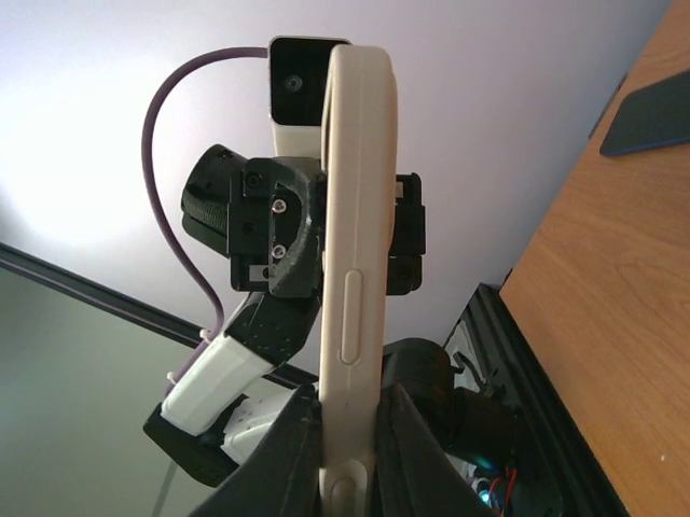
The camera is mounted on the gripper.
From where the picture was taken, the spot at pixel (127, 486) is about 102.3 cm away.
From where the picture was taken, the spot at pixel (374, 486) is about 8.0 cm away.
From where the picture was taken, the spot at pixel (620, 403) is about 29.5 cm away.
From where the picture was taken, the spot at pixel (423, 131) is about 60.3 cm away.
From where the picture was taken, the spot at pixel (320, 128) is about 21.9 cm away.
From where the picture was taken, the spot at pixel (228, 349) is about 36.1 cm away.
